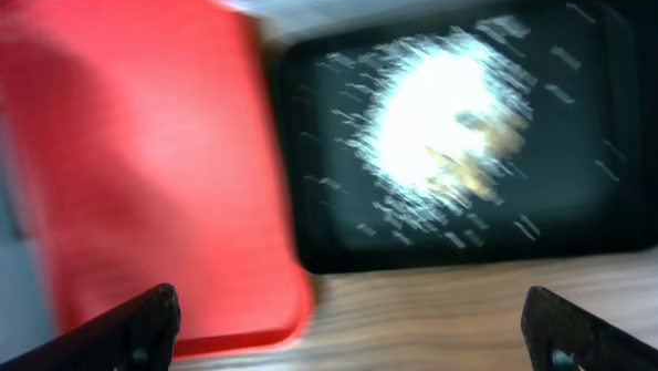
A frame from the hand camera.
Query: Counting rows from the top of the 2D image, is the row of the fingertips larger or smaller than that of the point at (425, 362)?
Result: The row number is smaller for the fingertips.
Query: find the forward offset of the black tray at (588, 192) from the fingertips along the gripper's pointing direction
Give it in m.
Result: I'd say 0.166 metres.
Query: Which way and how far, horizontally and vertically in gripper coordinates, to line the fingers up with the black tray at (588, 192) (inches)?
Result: Move 7.0 inches right and 2.1 inches down.
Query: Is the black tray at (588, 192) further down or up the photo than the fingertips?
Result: The black tray at (588, 192) is further up in the photo.
